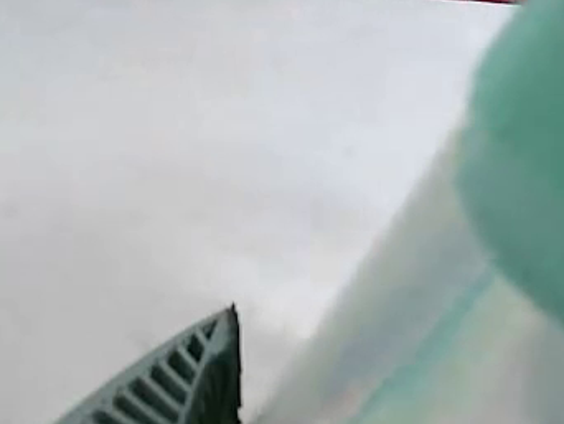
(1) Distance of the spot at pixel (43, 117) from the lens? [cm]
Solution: 31.7 centimetres
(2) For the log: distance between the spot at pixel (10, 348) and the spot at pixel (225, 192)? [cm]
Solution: 10.1 centimetres
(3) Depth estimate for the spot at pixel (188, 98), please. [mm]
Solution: 335 millimetres
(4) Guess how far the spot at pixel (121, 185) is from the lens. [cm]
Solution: 29.9 centimetres
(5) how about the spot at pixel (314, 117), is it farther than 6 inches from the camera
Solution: yes
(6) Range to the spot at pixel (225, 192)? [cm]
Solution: 30.3 centimetres
